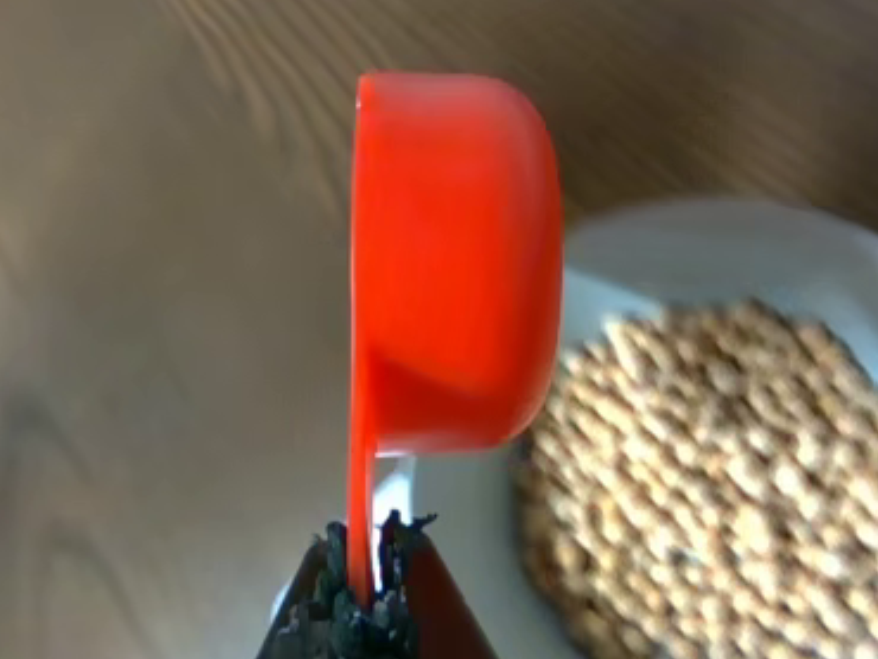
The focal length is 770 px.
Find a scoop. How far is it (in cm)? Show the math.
Pixel: (454, 167)
Opposite edges: (352, 338), (553, 341)
Size in the image = sqrt((553 - 352)^2 + (341 - 338)^2) = 201 px
Actual size: about 2.8 cm
Distance from the camera = focal length * actual size / size in the image = 770 * 2.8 / 201 = 10.7 cm
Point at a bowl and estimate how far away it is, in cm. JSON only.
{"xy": [696, 254], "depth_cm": 17.5}
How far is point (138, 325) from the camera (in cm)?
40.3
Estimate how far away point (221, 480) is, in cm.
33.3
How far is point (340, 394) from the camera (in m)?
0.313
